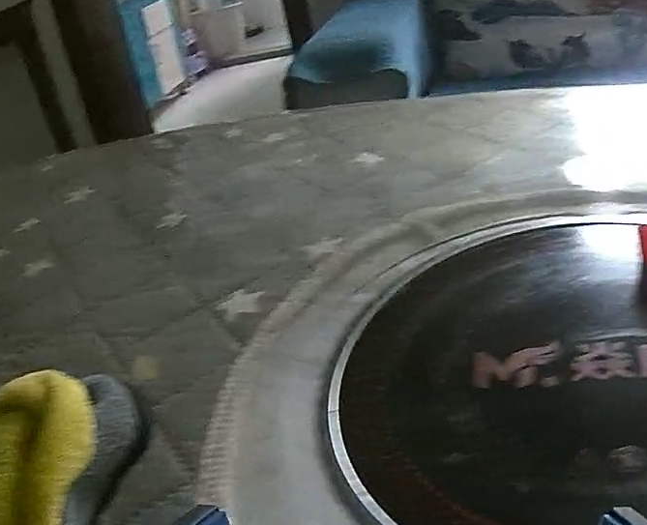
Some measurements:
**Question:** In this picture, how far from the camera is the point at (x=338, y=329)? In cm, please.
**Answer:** It's about 33.1 cm away.

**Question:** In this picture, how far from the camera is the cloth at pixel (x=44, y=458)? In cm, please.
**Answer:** It's about 19.4 cm away.

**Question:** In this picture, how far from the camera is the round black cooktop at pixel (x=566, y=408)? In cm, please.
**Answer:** It's about 25.4 cm away.

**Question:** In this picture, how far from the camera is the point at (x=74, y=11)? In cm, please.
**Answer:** It's about 222.0 cm away.

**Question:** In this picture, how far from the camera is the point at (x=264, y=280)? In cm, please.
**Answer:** It's about 37.8 cm away.

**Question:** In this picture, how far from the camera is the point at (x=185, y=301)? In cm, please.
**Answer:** It's about 38.0 cm away.

